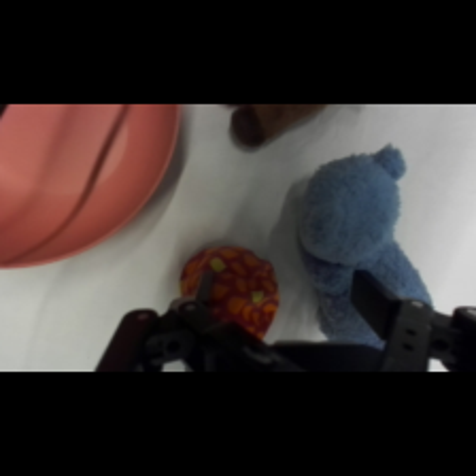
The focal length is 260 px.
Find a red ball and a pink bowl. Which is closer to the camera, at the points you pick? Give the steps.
Red ball: at (230, 290), depth ~ 15.8 cm
Pink bowl: at (75, 181), depth ~ 18.4 cm
Compare the depths: 15.8 < 18.4
Closer: red ball
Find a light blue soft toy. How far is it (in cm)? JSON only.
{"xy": [355, 228], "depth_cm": 14.2}
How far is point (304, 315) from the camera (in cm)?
22.6
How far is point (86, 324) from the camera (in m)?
0.200
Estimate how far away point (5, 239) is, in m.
0.149
